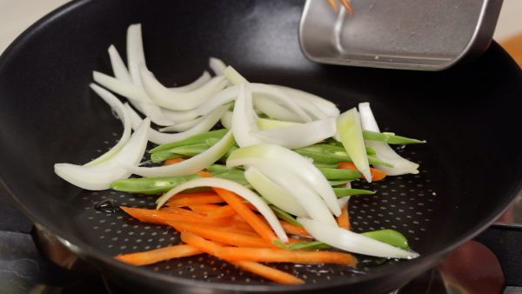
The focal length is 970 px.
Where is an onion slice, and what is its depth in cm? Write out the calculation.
Position in the image: (234, 190)
Opposite edges: (173, 188), (279, 223)
Apparent size = sqrt((279 - 173)**2 + (223 - 188)**2) = 112 px
Actual size ~ 4.3 cm
Depth = focal length * actual size / apparent size = 970 * 4.3 / 112 = 37.2 cm
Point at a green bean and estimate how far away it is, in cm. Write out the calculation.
Position in the image: (332, 155)
Opposite edges: (294, 150), (392, 165)
Apparent size = sqrt((392 - 294)**2 + (165 - 150)**2) = 99 px
Actual size ~ 4.1 cm
Depth = focal length * actual size / apparent size = 970 * 4.1 / 99 = 40.2 cm
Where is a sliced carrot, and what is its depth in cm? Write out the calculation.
Position in the image: (284, 255)
Opposite edges: (216, 253), (355, 260)
Apparent size = sqrt((355 - 216)**2 + (260 - 253)**2) = 139 px
Actual size ~ 5.1 cm
Depth = focal length * actual size / apparent size = 970 * 5.1 / 139 = 35.6 cm
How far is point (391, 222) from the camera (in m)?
0.384
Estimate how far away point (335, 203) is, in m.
0.373
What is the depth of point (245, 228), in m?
0.376
